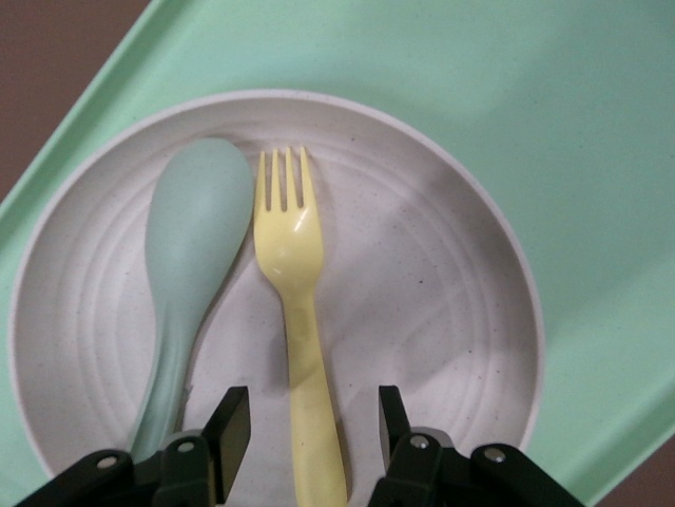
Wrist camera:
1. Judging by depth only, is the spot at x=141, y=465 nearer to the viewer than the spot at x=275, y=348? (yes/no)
Yes.
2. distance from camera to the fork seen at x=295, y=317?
Approximately 15.8 centimeters.
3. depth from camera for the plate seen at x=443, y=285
Approximately 16.9 centimeters.
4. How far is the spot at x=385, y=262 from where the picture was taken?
Approximately 16.7 centimeters.
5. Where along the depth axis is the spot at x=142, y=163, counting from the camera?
Approximately 14.9 centimeters.
